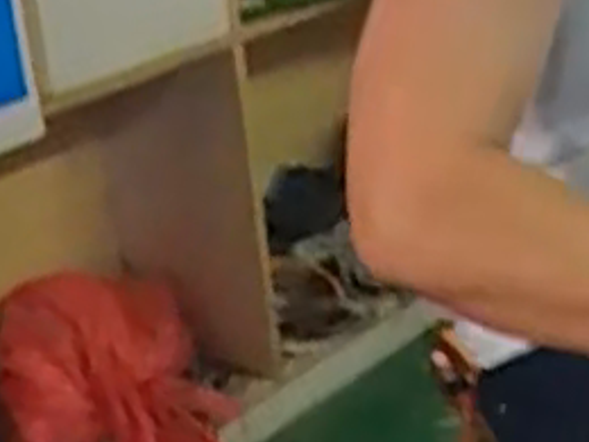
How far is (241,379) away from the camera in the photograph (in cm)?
198.8

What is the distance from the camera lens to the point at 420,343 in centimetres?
190.2

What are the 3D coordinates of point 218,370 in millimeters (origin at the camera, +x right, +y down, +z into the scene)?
(-115, 226, 2015)

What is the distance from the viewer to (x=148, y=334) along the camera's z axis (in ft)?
6.033

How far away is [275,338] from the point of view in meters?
1.987

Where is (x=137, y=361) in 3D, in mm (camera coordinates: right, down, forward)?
(-214, 190, 1805)

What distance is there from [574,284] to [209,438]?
3.605ft

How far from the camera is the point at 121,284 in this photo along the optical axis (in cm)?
198.1

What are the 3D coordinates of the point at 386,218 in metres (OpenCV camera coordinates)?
(0.051, -0.001, 0.749)

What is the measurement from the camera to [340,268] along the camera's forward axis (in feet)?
6.857

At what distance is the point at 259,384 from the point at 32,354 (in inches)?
14.22

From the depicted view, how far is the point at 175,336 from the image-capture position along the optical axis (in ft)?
6.053

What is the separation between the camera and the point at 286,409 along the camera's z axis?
190.7 cm

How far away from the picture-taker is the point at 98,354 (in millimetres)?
1762
